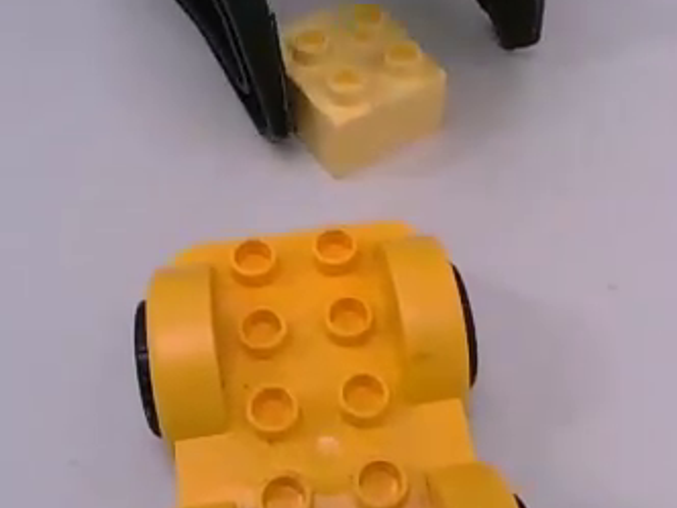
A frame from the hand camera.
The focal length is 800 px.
Of the two, the point at (673, 233) and the point at (153, 49), the farther is the point at (153, 49).
Going straight from the point at (673, 233) to the point at (1, 441) covers 0.156 metres.
Between the point at (1, 441) and the point at (1, 119), the more distant from the lens is the point at (1, 119).
Between the point at (404, 462) and the point at (204, 166), the object deeper in the scene is the point at (204, 166).
The range from the camera to the point at (147, 313) is 0.140 metres.
